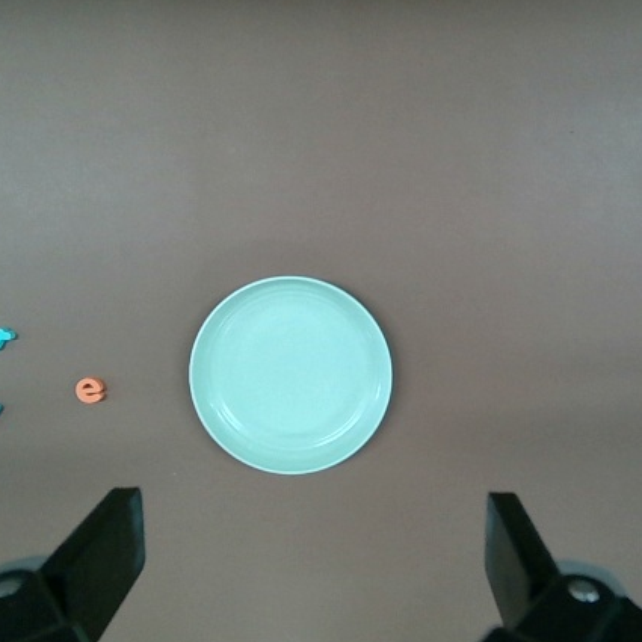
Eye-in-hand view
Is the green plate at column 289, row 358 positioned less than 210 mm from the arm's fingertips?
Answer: No
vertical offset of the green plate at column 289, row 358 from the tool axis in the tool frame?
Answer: 57 mm down
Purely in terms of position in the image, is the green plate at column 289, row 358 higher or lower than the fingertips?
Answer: Higher
